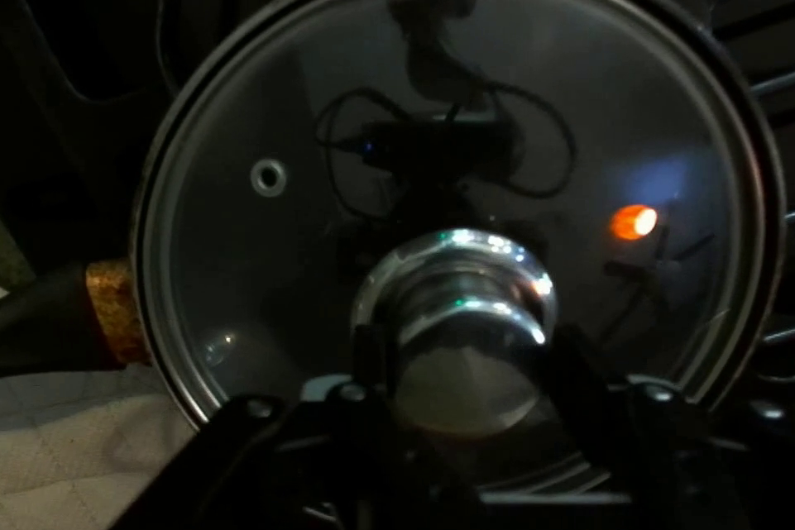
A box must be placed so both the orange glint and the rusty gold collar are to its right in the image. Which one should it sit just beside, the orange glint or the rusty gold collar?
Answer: The rusty gold collar
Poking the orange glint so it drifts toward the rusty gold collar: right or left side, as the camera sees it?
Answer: Right
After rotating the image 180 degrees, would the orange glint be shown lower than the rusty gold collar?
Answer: Yes
